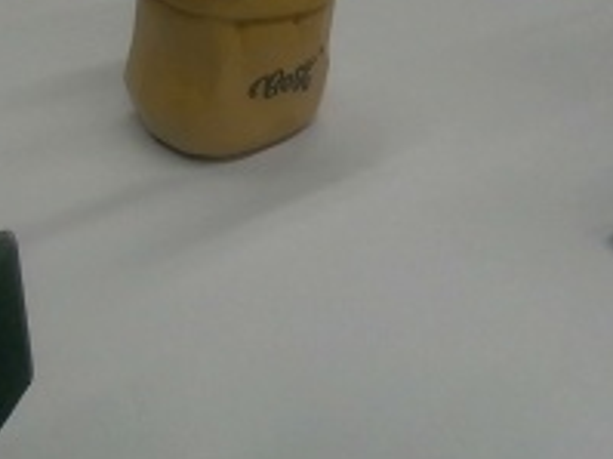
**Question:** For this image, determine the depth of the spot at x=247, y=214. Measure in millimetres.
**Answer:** Around 246 mm.

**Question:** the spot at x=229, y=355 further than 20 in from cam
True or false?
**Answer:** False.

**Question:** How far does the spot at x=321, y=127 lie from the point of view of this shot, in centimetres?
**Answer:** Around 29.7 cm.

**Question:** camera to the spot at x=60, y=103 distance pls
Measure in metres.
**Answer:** Around 0.288 m.

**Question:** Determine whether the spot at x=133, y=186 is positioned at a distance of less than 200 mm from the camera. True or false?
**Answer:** False.

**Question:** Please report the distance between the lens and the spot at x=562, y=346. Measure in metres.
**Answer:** Around 0.216 m.

